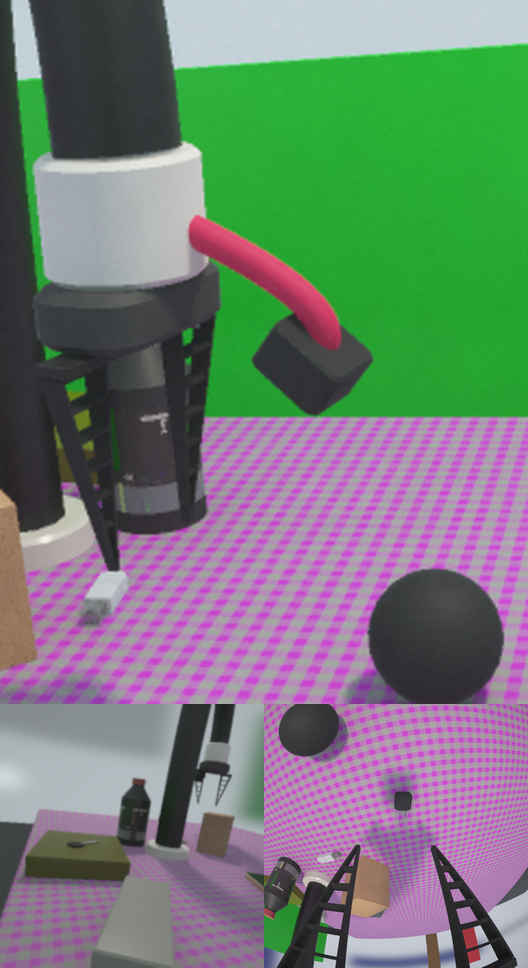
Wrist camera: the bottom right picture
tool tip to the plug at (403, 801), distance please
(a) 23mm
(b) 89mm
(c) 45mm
b
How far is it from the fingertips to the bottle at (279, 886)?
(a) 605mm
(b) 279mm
b
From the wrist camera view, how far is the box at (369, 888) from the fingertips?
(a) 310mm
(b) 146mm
b
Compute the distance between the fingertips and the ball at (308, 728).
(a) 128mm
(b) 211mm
a
